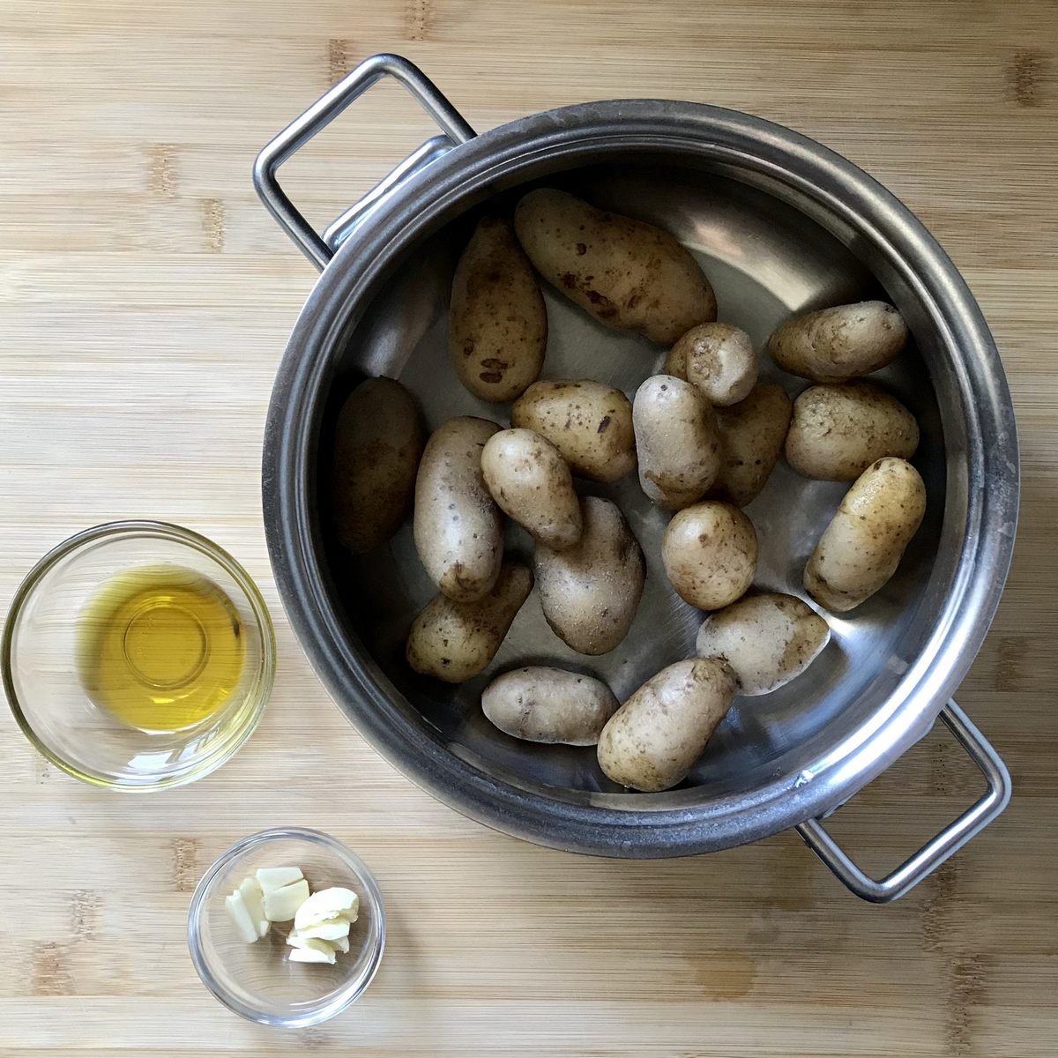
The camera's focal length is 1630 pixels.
The small glass bowl @ column 265, row 957 — how wide is it in reality, in metres?
about 0.075 m

What's the real length of the small potato @ column 614, row 265, longest dimension, in metres?
about 0.081 m

I'd like the real length of the chopped garlic clove @ column 254, row 904, please. Answer in metres.
about 0.022 m

